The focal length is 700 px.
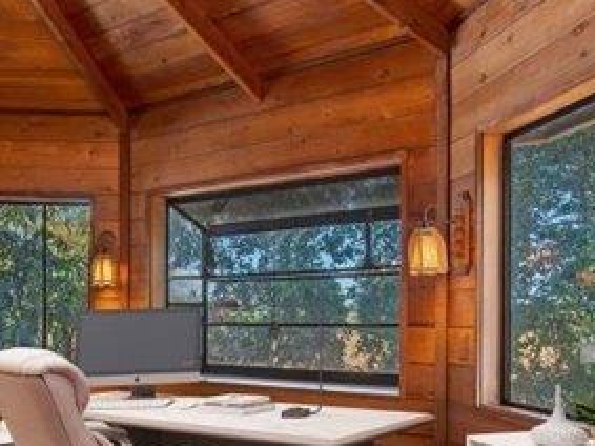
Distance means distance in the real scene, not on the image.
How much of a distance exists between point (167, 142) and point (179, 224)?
512 millimetres

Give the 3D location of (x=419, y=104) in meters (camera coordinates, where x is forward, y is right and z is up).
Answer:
(3.51, 0.57, 0.55)

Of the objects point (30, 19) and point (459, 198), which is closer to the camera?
point (459, 198)

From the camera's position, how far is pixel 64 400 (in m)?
2.11

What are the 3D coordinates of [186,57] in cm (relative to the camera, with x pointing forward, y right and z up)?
(417, -65, 93)

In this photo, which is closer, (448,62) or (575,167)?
(575,167)

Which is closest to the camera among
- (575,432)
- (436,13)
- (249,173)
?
(575,432)

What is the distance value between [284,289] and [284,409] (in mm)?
993

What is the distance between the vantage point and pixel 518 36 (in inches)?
115

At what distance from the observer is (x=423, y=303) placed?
3378 millimetres

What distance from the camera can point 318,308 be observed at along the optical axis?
151 inches

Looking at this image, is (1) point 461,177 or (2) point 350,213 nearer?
(1) point 461,177

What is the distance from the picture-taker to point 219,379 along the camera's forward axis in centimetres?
406

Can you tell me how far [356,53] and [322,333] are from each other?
146cm

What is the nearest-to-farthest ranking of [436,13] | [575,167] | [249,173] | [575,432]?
1. [575,432]
2. [575,167]
3. [436,13]
4. [249,173]

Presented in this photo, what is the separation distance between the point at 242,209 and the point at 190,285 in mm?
588

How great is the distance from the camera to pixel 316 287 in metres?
3.86

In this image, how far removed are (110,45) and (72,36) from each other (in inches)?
9.9

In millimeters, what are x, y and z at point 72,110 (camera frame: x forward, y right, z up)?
(4555, -1459, 714)

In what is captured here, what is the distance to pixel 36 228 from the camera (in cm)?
454

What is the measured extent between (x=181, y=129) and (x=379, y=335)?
1787 millimetres

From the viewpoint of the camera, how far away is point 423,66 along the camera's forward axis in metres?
3.51

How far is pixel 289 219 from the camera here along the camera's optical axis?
4.03m
